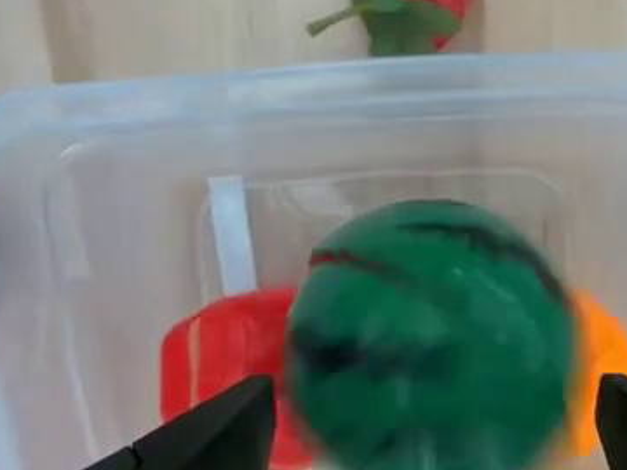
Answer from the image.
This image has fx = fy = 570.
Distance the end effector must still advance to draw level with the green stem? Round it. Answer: 10 cm
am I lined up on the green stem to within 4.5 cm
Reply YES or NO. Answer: NO
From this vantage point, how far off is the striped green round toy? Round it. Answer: 11 cm
